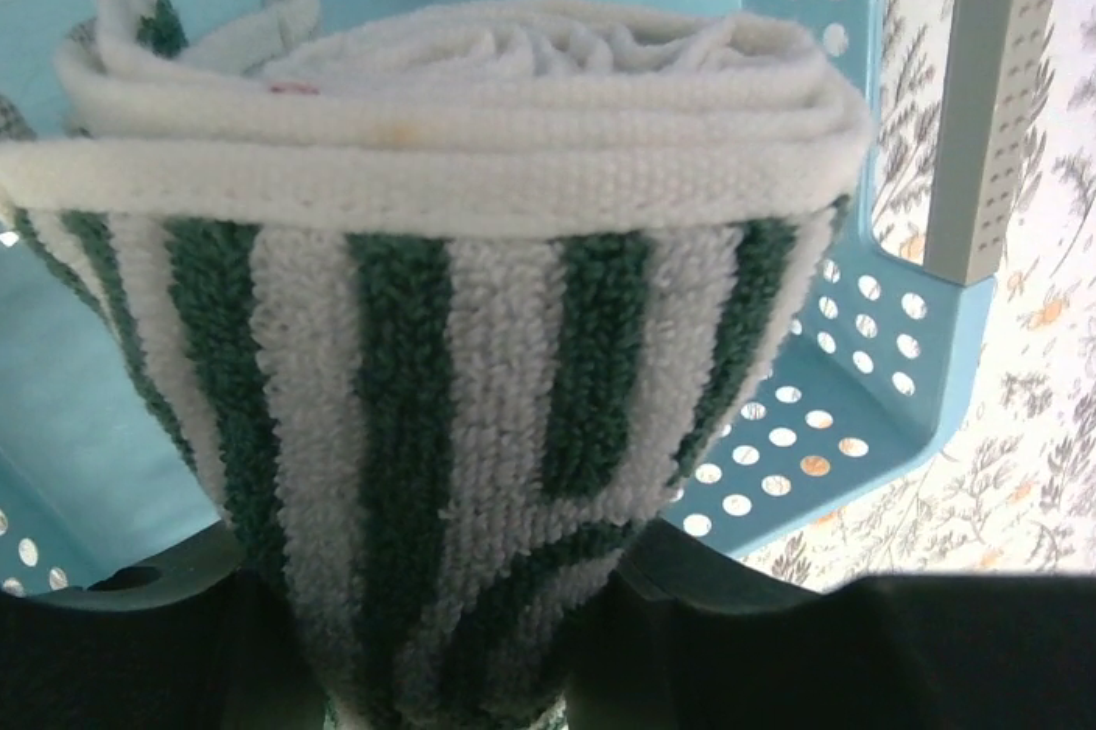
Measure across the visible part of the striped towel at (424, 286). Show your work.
Real span ≈ 8.1 cm
Edge pixels: (182, 454), (800, 28)
Span in pixels = √((800 − 182)² + (454 − 28)²) = 751 px
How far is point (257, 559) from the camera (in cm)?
7.9
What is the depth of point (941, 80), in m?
0.246
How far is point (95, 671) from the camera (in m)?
0.048
